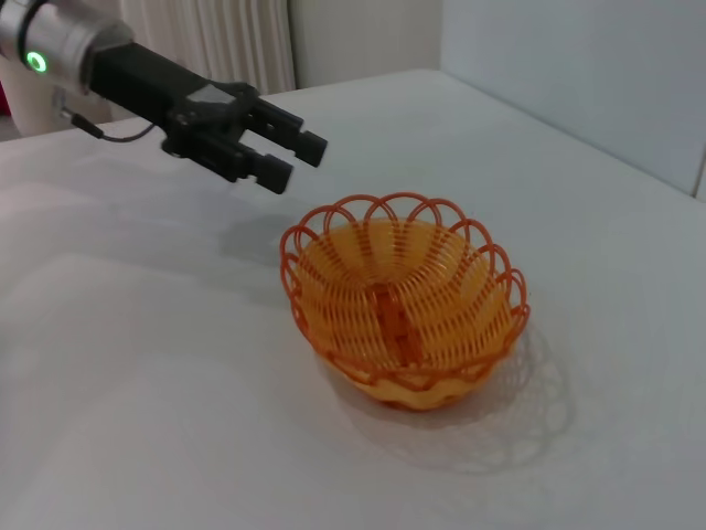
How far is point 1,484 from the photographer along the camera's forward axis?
12.47 inches

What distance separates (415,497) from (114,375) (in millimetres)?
186

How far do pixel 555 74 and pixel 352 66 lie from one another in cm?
102.4

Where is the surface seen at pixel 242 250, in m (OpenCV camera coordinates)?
(-0.086, -0.012, 0.490)

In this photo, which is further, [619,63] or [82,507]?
[619,63]

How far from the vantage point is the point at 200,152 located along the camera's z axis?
0.401m

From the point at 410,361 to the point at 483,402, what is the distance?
4.4 cm

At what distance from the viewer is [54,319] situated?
428 millimetres

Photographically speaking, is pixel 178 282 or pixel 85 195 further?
pixel 85 195

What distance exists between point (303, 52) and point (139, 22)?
1.494 ft

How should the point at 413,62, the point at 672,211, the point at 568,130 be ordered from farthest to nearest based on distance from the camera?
the point at 413,62 → the point at 568,130 → the point at 672,211

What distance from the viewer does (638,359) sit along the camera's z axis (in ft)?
1.204

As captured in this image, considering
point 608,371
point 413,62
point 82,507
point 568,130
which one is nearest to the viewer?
point 82,507

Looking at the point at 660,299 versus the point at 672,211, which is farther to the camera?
the point at 672,211

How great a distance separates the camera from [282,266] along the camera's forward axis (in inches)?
15.04

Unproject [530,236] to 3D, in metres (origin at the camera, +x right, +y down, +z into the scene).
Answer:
(0.123, -0.021, 0.484)

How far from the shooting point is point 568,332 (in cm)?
38.9

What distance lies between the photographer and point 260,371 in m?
0.374

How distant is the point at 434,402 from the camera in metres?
0.321

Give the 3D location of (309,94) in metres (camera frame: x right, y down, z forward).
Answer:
(-0.059, -0.203, 0.789)

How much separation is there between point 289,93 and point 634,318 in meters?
0.528

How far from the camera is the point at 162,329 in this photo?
1.354 ft

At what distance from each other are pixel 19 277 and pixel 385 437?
301 mm
